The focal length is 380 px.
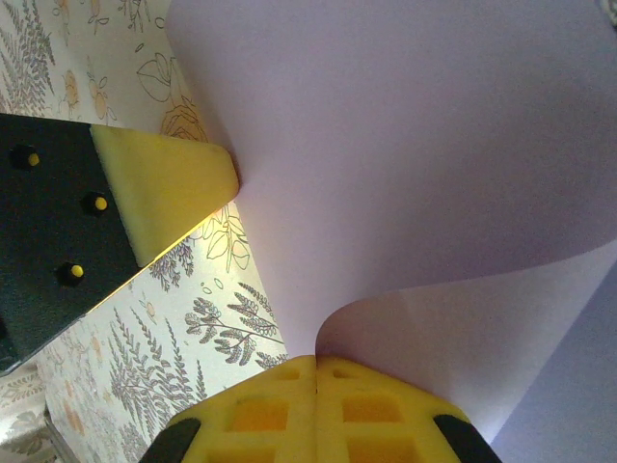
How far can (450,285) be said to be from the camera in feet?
0.253

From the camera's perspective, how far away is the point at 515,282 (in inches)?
2.69

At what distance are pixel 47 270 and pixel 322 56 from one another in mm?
80

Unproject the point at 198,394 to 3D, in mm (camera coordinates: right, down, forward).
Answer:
(-53, 76, 174)

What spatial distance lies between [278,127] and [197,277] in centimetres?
7.6

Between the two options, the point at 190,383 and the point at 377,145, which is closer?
the point at 377,145

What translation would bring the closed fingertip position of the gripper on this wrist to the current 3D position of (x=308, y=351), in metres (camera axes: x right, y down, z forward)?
(-0.002, 0.000, 0.019)

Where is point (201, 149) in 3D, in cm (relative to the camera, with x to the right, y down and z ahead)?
(-3.1, -2.3, 10.6)

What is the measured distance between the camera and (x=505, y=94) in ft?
0.208

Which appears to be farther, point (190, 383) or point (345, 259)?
point (190, 383)

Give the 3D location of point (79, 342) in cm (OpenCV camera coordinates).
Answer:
(-19.6, 9.5, 31.6)

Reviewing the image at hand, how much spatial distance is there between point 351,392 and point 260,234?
59 mm

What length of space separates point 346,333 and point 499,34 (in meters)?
0.074

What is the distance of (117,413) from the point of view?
28.0 centimetres

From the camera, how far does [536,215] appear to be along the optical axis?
6.4 cm

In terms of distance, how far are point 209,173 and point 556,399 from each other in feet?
0.315

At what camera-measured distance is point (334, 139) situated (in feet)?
0.295

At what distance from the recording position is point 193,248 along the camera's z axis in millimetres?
148

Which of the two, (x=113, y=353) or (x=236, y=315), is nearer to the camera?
(x=236, y=315)

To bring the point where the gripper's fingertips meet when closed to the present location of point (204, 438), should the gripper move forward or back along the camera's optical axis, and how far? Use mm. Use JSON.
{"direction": "back", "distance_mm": 35}

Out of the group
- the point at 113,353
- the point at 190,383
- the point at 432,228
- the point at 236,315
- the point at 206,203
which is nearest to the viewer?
the point at 432,228

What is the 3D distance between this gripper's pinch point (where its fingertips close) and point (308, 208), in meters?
0.042

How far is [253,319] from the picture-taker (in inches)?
5.09

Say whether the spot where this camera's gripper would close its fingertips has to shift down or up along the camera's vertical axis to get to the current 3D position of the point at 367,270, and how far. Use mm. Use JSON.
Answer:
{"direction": "up", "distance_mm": 26}

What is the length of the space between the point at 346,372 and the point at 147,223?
0.058 metres

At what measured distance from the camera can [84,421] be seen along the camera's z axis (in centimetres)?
37.3

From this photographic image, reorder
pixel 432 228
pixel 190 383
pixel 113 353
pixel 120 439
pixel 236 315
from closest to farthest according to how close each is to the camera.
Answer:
1. pixel 432 228
2. pixel 236 315
3. pixel 190 383
4. pixel 113 353
5. pixel 120 439
